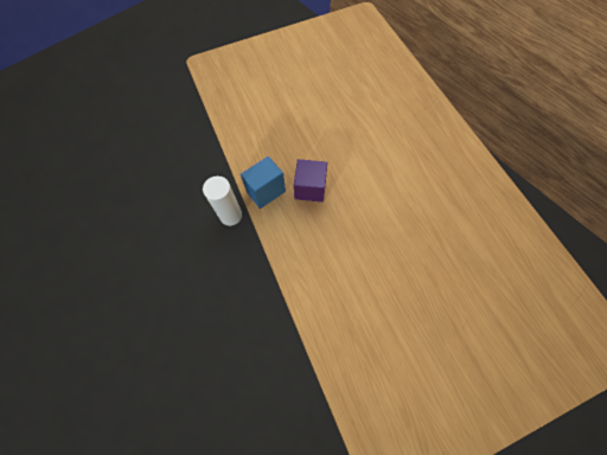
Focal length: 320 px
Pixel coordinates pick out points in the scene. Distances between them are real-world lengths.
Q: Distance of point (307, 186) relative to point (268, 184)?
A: About 1.9in.
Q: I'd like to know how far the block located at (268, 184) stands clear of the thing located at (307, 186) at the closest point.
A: About 0.5in.
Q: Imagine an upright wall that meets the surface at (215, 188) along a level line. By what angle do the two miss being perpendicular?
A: About 0 degrees.
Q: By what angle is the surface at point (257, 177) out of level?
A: About 0 degrees.
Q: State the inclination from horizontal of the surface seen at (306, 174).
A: About 0 degrees.
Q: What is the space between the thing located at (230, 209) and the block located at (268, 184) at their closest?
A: About 0.8in.
